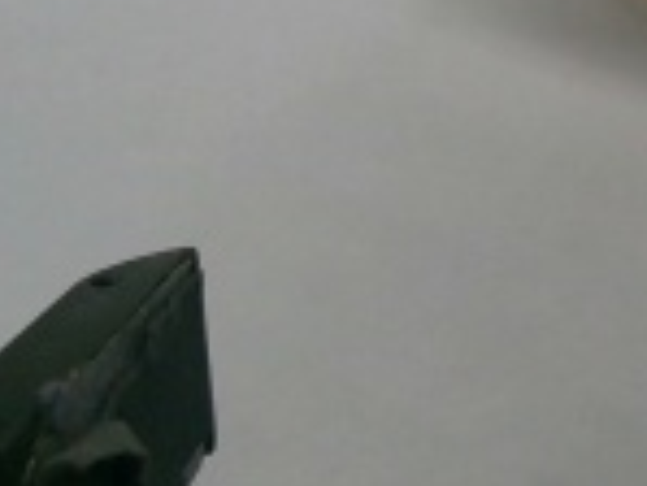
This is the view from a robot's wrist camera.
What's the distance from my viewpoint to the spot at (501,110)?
0.195 meters

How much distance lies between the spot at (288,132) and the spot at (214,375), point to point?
0.056 meters

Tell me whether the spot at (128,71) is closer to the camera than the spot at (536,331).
no

